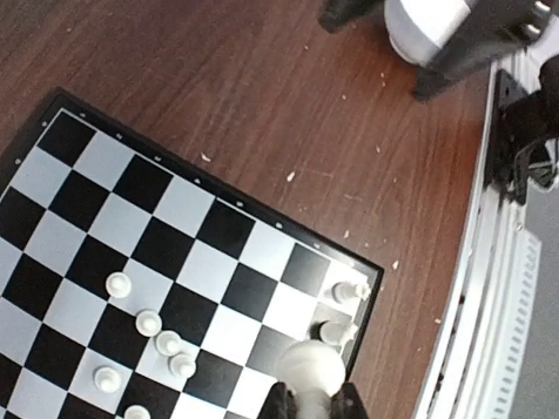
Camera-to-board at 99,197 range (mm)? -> Roughly 239 mm from the viewpoint.
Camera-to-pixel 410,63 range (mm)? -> Roughly 402 mm from the viewpoint.
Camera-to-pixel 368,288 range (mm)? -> Roughly 292 mm from the viewpoint.
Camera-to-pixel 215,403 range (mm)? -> Roughly 232 mm from the viewpoint.
